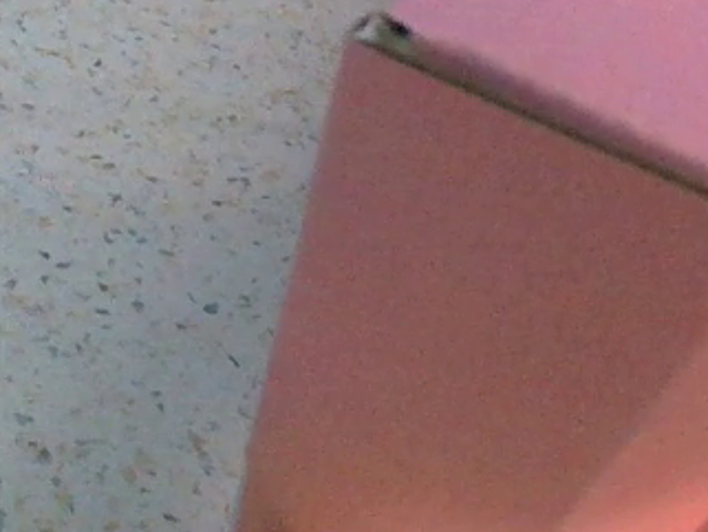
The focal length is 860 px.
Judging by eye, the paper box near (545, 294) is 56 mm from the camera.
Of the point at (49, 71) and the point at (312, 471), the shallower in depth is the point at (312, 471).
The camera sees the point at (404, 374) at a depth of 66 mm.
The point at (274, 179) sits 233 mm from the camera.
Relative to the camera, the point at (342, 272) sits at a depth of 63 mm.
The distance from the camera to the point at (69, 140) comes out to 219 mm.
